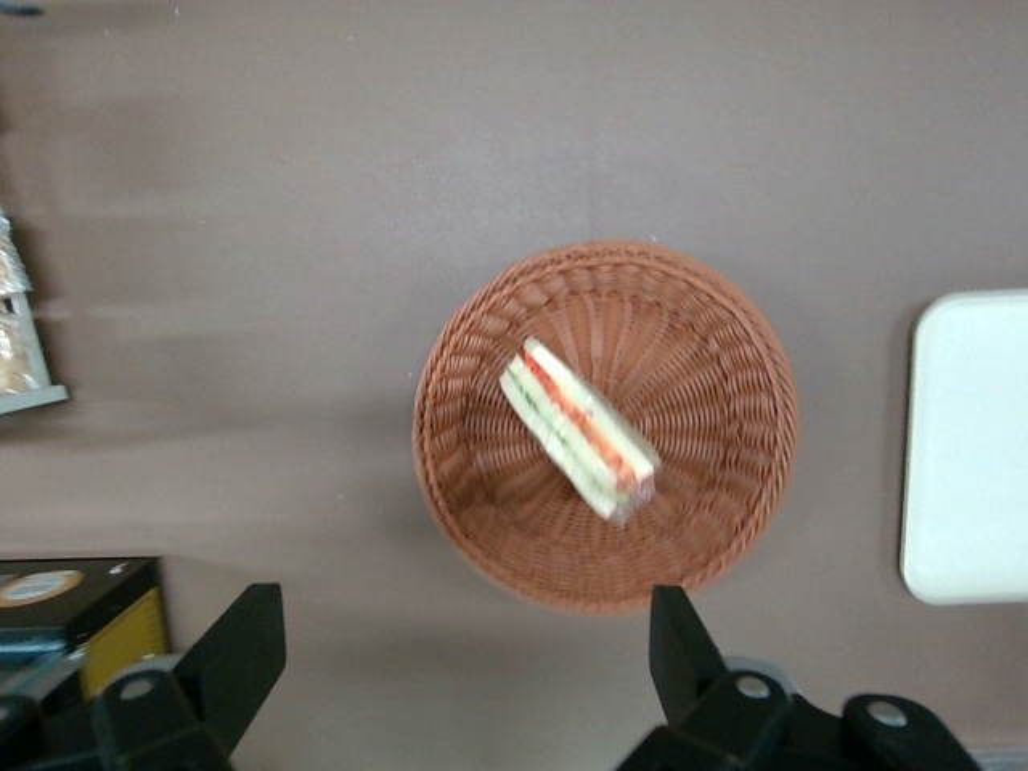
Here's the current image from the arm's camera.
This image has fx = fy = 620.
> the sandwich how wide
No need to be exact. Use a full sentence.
The sandwich is roughly 0.05 m across.
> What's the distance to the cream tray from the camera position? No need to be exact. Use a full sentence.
The distance from the camera to the cream tray comes out to 0.53 m.
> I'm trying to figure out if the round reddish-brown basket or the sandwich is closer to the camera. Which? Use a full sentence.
Of the round reddish-brown basket and the sandwich, the shallower in depth is the sandwich.
